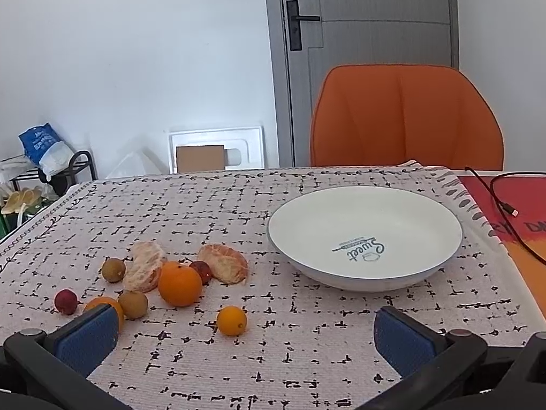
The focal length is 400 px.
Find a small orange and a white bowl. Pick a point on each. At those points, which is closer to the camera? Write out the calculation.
Small orange: pixel (180, 287), depth ≈ 35.5 cm
White bowl: pixel (353, 238), depth ≈ 43.9 cm
Compare the depths: 35.5 < 43.9
Answer: small orange
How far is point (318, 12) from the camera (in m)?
1.616
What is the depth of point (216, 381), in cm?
27.7
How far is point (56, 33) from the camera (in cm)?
181.2
